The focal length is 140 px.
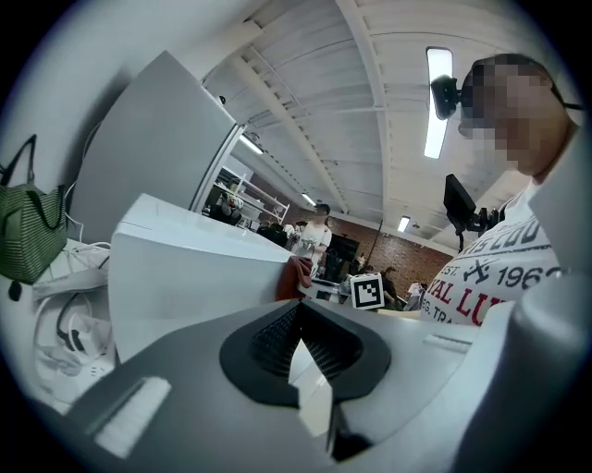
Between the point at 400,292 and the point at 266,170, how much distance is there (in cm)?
556.1

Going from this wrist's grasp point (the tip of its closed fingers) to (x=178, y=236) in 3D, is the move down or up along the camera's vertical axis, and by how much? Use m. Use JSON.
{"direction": "up", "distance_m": 0.050}

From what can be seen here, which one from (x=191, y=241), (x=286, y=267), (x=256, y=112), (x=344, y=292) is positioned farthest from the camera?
(x=256, y=112)

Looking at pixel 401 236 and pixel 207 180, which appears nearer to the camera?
pixel 207 180

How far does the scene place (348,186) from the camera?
3.65m

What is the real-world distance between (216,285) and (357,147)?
2799 millimetres

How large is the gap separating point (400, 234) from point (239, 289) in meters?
5.11

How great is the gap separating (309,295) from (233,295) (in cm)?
15.9

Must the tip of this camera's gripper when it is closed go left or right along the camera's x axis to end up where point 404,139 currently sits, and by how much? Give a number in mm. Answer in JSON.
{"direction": "right", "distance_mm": 1539}

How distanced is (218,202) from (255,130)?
1.86 metres

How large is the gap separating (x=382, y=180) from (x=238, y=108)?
3.35 meters

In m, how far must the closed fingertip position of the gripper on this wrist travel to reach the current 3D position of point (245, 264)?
0.14

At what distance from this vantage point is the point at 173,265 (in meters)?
0.13

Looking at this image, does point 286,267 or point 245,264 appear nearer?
point 245,264

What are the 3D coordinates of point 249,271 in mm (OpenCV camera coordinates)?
(-82, 65, 230)

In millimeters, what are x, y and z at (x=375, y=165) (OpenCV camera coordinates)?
(1529, -1329, 2363)

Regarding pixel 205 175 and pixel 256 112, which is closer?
pixel 205 175

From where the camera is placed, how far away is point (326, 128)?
202.4 centimetres

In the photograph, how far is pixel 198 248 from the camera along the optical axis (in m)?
0.15

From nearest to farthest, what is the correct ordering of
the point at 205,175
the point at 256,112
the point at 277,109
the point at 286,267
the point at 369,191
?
the point at 286,267, the point at 205,175, the point at 277,109, the point at 256,112, the point at 369,191

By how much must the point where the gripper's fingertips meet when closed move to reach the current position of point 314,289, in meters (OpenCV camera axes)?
(0.032, 0.068, 0.180)

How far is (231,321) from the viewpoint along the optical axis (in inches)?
2.74

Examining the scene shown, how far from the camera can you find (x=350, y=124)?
68.09 inches

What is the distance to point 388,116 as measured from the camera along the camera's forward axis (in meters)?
1.28

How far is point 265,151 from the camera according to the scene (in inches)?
136.11

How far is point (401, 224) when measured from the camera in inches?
122.67

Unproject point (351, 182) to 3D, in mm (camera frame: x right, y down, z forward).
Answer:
(1430, -1331, 3358)
